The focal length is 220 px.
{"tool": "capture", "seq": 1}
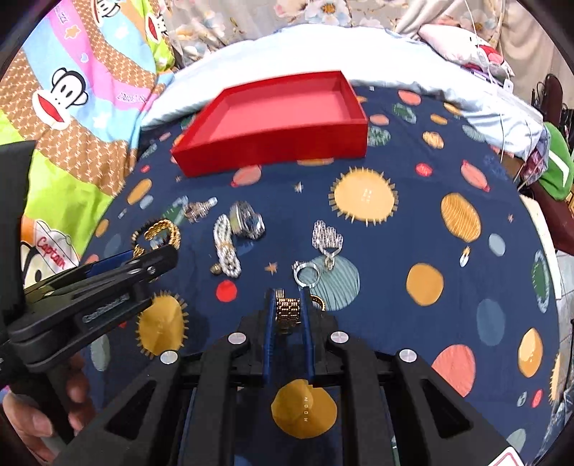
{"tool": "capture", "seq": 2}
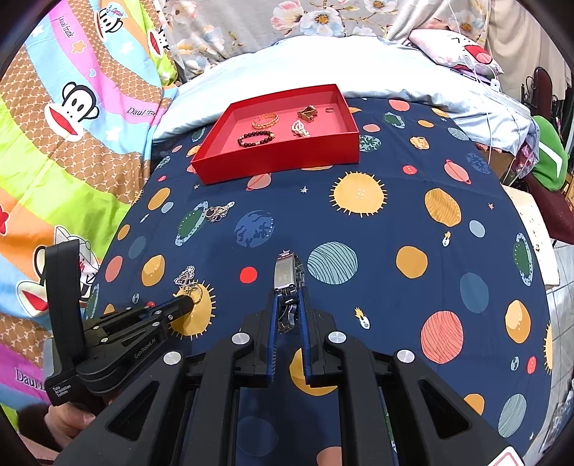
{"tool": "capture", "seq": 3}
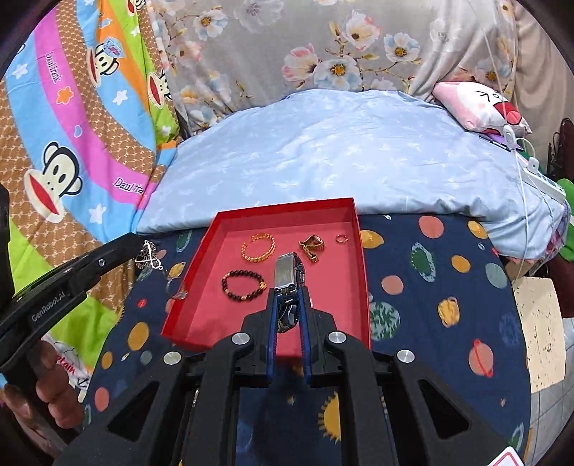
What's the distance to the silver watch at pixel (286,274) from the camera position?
0.122 metres
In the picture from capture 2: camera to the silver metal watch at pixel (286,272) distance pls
0.123 metres
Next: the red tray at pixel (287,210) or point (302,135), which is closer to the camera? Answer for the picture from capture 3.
The red tray at pixel (287,210)
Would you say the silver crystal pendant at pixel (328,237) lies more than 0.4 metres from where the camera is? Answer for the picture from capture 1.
No
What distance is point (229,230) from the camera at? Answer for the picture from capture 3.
0.410 metres
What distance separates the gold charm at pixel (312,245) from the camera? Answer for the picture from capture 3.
0.329 metres
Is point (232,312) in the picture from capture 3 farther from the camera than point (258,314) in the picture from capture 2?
Yes
